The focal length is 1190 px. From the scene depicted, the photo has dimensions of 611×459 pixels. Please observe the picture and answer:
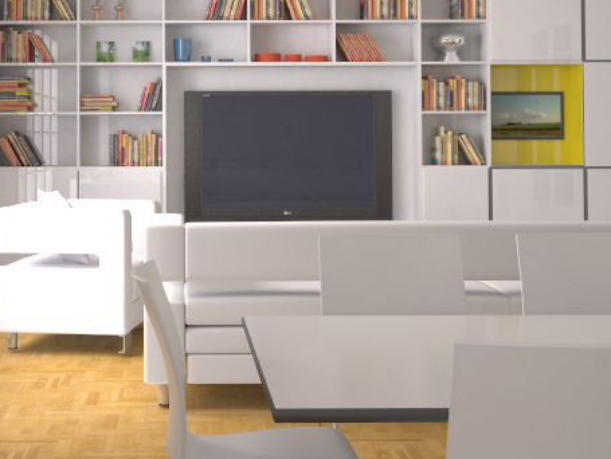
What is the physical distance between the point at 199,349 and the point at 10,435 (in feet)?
3.13

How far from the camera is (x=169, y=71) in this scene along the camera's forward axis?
31.0ft

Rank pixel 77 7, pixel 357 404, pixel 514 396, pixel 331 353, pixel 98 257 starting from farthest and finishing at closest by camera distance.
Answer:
pixel 77 7, pixel 98 257, pixel 331 353, pixel 357 404, pixel 514 396

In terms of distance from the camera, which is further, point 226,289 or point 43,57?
point 43,57

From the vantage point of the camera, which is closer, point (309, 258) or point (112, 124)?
point (309, 258)

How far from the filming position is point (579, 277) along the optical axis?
410 centimetres

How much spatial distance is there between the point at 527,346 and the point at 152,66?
7.71 meters

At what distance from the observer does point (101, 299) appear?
267 inches

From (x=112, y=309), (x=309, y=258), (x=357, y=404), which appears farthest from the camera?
(x=112, y=309)

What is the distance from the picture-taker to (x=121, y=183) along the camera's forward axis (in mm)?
9195

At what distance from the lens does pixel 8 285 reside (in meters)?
6.80

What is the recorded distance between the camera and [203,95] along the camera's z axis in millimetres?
9414

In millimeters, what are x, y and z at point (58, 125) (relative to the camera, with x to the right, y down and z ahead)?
(-1977, -825, 9392)

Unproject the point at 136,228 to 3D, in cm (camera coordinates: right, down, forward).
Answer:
(-109, 0, 766)

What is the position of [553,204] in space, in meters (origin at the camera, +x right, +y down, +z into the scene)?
(1.92, -0.21, 9.55)

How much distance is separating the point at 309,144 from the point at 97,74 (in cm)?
179

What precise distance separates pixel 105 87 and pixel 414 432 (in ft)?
16.6

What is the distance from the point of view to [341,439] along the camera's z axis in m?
3.19

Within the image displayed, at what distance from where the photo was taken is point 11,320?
6821mm

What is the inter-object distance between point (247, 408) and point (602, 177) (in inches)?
192

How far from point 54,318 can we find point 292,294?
6.03ft

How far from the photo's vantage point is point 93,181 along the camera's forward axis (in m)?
9.17

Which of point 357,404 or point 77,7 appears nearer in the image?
point 357,404
